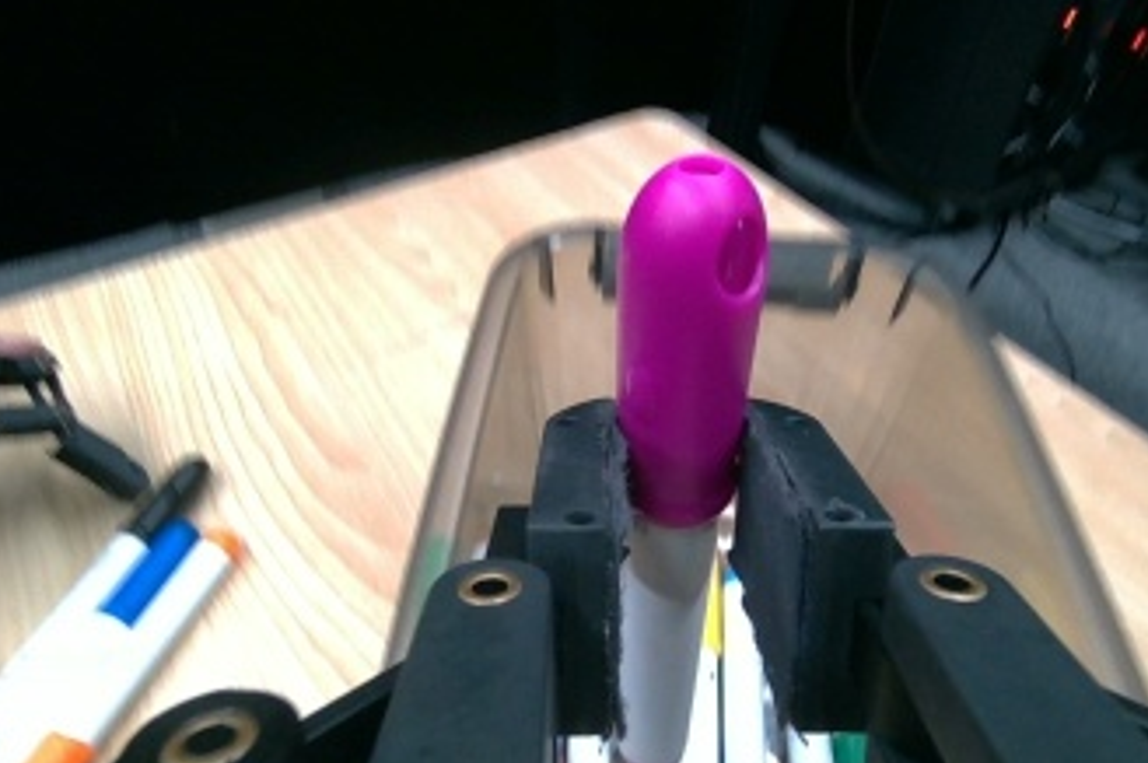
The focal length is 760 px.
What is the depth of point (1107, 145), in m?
1.736
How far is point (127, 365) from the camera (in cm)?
39.8
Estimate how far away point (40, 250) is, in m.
1.025
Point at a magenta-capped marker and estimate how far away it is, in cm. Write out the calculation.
Pixel: (694, 246)
Edges: (619, 332), (755, 347)
Size in pixels = √((755 − 619)² + (347 − 332)²) = 137 px
Real size ≈ 1.6 cm
Distance from the camera = focal length × real size ÷ size in pixels = 760 × 1.6 ÷ 137 = 8.9 cm
